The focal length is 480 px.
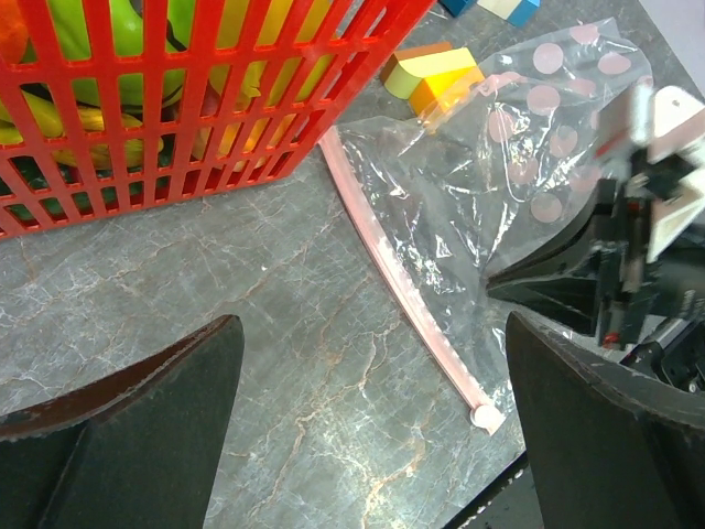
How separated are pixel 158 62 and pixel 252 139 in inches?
3.82

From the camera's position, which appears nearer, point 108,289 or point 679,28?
point 108,289

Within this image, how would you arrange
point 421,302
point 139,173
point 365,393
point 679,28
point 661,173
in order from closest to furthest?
point 661,173
point 139,173
point 365,393
point 421,302
point 679,28

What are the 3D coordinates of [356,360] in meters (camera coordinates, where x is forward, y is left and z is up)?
(0.331, -0.003, -0.067)

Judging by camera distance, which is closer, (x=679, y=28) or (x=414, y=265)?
(x=414, y=265)

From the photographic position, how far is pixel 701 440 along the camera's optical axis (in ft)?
0.19

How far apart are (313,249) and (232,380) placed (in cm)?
21.0

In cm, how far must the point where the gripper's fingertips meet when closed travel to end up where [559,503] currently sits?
7.0

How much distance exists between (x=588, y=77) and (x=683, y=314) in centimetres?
23.0

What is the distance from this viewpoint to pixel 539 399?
0.379ft

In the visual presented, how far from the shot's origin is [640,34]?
597mm

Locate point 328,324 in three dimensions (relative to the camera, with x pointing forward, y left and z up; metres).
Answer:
(0.332, 0.016, -0.042)

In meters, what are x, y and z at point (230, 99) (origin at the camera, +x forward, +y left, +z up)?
(0.211, 0.053, 0.072)

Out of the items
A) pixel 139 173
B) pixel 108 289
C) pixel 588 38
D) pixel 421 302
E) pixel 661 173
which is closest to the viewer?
pixel 661 173

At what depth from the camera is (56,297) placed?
28.3 cm

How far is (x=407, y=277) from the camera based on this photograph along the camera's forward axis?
36.5cm

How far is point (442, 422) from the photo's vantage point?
337mm

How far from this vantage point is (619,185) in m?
0.25

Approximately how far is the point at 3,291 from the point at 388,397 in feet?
0.79

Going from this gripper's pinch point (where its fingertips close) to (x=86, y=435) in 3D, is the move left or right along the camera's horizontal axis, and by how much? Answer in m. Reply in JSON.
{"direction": "left", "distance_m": 0.045}

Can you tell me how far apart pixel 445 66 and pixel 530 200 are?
138mm

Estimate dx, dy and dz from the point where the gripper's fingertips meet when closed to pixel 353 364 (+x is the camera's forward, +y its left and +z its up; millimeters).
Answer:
(180, 6, -50)

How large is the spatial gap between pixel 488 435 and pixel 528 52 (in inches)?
12.92

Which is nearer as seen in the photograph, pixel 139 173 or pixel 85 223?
pixel 139 173

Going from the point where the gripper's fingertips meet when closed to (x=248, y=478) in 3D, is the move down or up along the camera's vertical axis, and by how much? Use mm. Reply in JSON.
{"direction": "down", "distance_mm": 109}

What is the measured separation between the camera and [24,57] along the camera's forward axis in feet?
0.50

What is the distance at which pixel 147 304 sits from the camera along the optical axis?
298 mm
